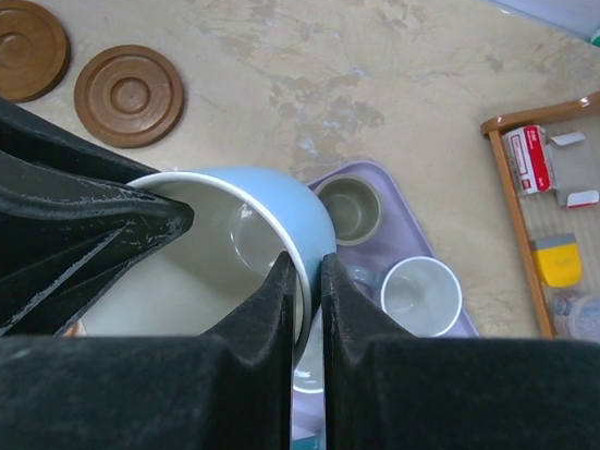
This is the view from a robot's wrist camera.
<question>gripper aperture needed for the brown round wooden coaster seen at (129, 90) in mm? Leave out the unit.</question>
<answer>110</answer>
<question>Camera distance of the light blue handled mug seen at (180, 287) in mm? Leave out the unit.</question>
<answer>181</answer>
<question>Find the real distance, not the image one, between the brown round wooden coaster seen at (129, 90) and the light blue handled mug seen at (180, 287). (in mm) Leave out the unit.</question>
<answer>335</answer>
